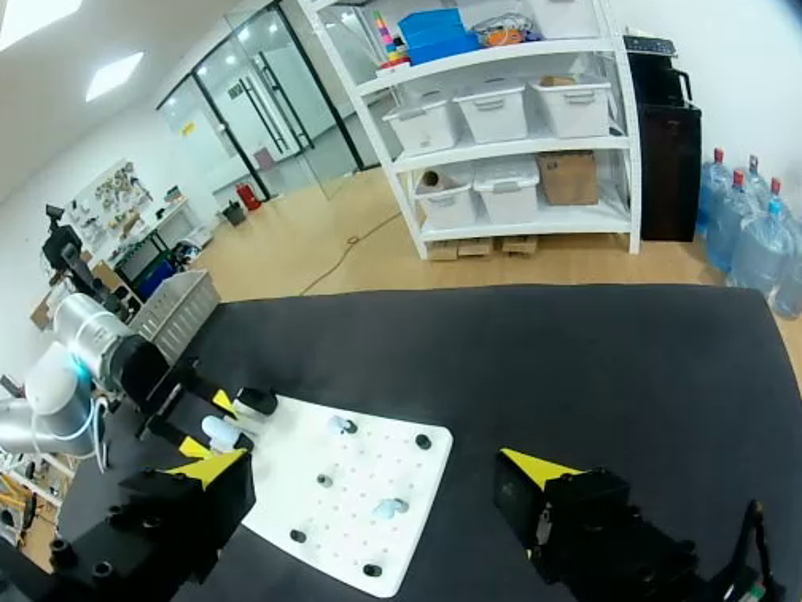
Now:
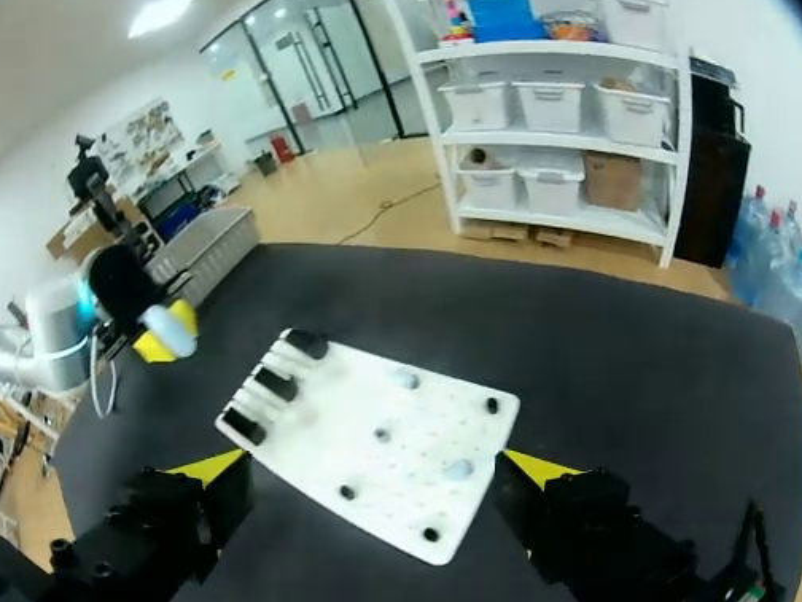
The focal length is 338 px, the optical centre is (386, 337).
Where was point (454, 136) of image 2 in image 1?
[405, 162]
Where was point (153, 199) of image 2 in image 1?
[129, 262]
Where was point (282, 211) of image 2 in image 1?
[254, 260]
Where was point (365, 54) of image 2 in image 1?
[315, 92]
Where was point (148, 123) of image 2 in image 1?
[116, 185]
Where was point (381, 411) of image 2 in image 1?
[323, 458]
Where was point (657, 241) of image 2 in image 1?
[623, 227]
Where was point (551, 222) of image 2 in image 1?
[514, 230]
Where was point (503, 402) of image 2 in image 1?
[435, 436]
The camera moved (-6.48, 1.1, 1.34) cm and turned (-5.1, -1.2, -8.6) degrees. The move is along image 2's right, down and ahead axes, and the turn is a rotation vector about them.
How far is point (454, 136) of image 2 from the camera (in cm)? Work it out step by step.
Same point in image 1: (405, 162)
Lens distortion: too large to triangulate
Depth by eye ≈ 129.0 cm
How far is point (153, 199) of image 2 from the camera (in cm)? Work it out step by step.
Same point in image 1: (129, 262)
Lens distortion: too large to triangulate
Depth by eye ≈ 302.2 cm
